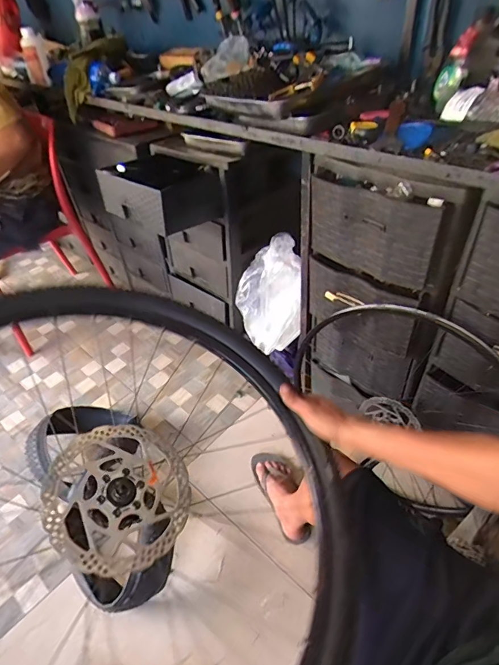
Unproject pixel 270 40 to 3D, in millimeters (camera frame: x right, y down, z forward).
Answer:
(63, -884, 1227)

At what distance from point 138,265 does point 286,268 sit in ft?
2.709

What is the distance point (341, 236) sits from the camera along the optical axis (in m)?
0.909

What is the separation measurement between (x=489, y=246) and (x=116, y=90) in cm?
119.2

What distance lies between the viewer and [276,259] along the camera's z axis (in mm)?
1239

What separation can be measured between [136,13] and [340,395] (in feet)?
5.190

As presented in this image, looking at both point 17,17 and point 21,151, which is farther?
point 17,17

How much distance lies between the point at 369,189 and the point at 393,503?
1.960 ft

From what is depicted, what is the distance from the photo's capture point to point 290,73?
0.940 metres

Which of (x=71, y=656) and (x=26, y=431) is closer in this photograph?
(x=71, y=656)

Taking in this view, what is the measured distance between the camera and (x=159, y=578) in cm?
101.6

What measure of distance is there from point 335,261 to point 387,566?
0.645 metres

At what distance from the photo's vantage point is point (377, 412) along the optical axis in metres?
0.980

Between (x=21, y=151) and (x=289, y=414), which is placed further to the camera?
(x=21, y=151)

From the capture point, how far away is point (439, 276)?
0.830 metres

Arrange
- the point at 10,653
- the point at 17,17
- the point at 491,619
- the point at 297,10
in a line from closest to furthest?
the point at 491,619 < the point at 10,653 < the point at 297,10 < the point at 17,17

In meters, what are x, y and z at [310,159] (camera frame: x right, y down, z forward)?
(0.134, -0.381, 0.895)

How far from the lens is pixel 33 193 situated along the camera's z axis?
1.520 meters

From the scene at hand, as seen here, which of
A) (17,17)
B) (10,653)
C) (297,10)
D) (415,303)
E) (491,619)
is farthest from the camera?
(17,17)

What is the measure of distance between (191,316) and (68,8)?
73.52 inches

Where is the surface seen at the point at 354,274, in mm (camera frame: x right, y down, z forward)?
(245, -136, 945)

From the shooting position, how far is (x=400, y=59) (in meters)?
1.070

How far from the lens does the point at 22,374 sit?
1660 millimetres
